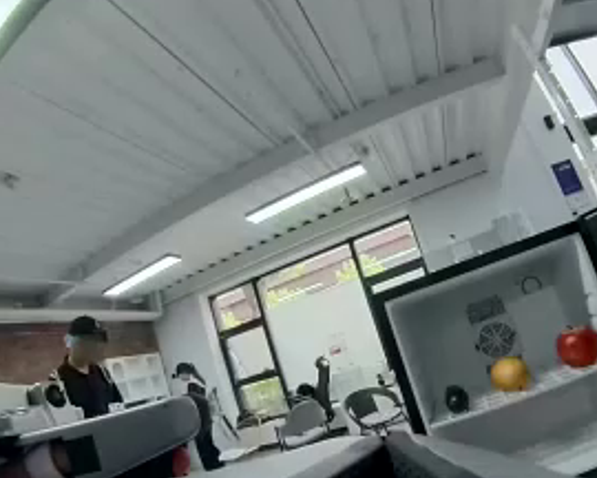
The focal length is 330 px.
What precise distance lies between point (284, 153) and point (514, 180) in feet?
9.454

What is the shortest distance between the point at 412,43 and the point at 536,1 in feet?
2.800

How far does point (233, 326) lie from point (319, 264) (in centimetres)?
146.9

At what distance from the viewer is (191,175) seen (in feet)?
9.797

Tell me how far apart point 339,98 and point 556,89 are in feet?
6.035

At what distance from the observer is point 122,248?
136.97 inches

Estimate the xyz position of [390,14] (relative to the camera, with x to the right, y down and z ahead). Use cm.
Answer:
(48.8, -138.0, 179.7)

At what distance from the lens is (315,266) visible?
14.252 ft

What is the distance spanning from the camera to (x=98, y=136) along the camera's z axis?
2.222 m

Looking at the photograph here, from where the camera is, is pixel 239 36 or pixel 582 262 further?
pixel 239 36

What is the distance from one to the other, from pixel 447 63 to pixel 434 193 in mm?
1972

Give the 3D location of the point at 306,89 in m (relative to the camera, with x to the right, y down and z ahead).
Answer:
(0.025, -1.059, 2.324)

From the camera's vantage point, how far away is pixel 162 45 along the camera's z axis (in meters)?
1.737

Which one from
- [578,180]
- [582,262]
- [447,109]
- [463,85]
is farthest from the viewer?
[578,180]

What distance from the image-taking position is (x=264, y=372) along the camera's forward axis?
4293mm

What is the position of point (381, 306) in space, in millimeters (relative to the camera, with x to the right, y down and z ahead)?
(145, 120, 573)

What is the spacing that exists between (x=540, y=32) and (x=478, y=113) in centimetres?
250.0

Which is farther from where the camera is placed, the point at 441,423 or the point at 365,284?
the point at 365,284

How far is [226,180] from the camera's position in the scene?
3.037 metres

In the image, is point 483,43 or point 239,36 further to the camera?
point 483,43

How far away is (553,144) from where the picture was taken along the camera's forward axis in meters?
3.450

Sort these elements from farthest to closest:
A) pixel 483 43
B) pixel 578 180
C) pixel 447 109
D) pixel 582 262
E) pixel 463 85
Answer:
pixel 578 180 > pixel 447 109 > pixel 463 85 > pixel 483 43 > pixel 582 262

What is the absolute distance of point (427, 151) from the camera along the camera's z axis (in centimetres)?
347.6
